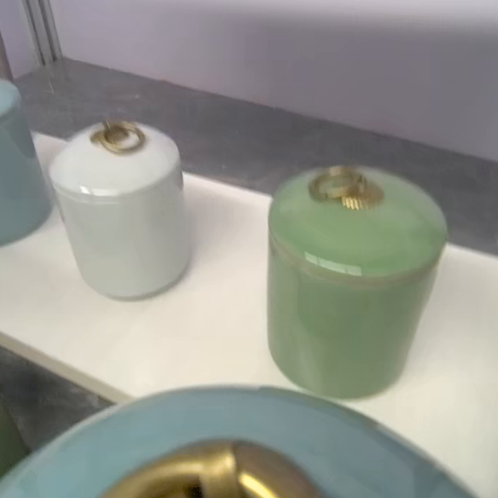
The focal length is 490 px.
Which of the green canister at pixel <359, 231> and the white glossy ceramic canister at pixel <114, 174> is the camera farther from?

the white glossy ceramic canister

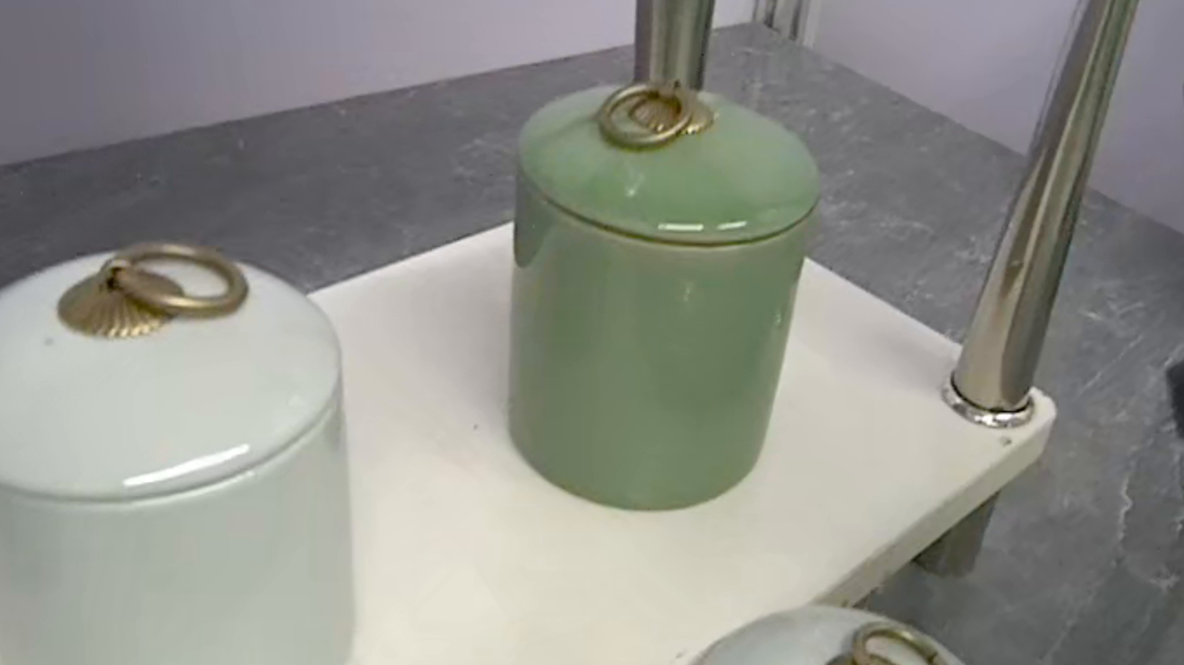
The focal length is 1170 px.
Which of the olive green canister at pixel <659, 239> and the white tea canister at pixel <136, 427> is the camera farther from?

the olive green canister

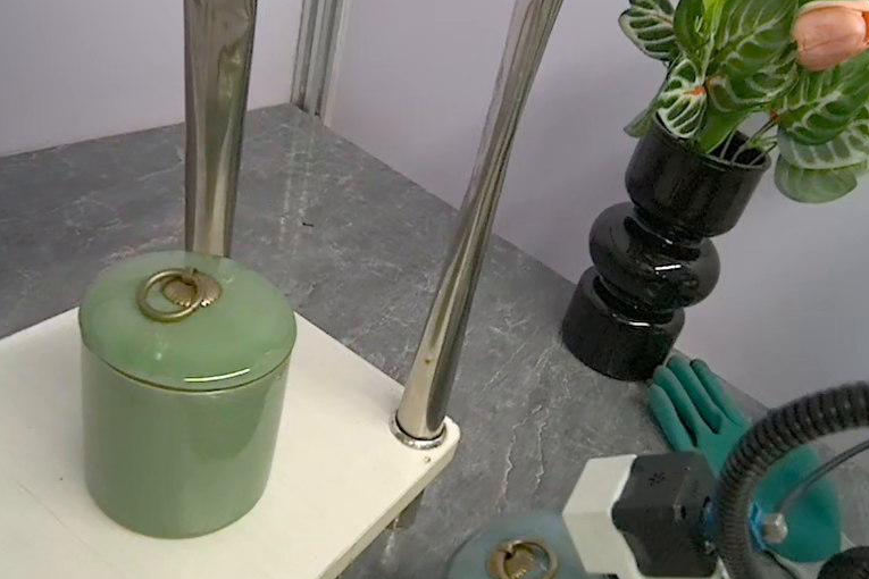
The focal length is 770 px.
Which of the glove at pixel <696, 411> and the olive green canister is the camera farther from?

the glove

